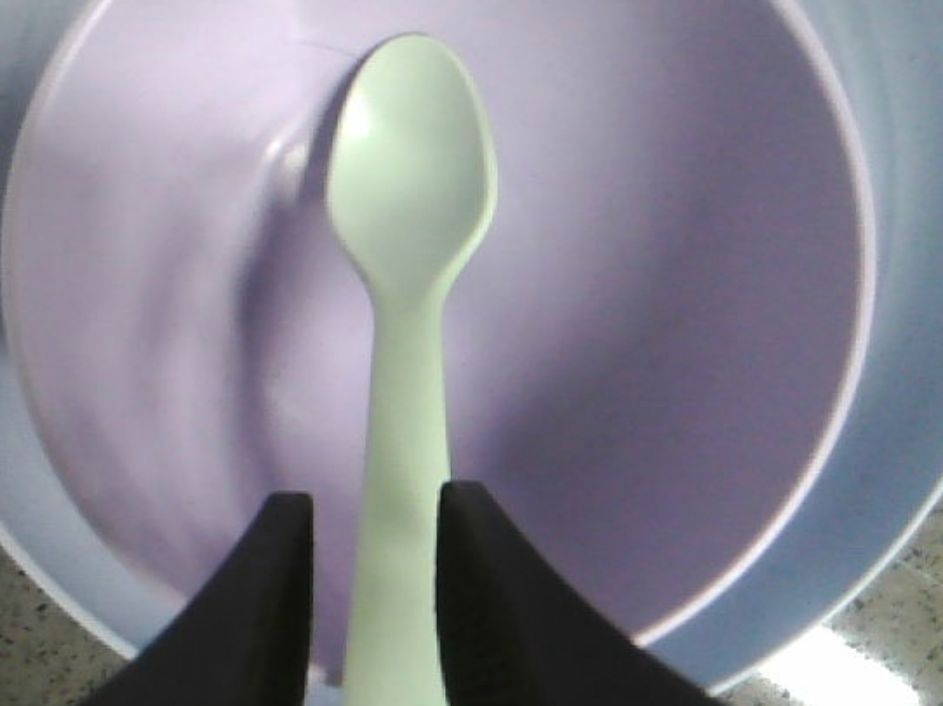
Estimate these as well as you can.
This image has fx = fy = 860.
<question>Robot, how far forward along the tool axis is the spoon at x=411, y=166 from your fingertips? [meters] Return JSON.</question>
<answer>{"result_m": 0.066}</answer>
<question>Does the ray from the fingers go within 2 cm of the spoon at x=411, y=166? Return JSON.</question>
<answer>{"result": false}</answer>
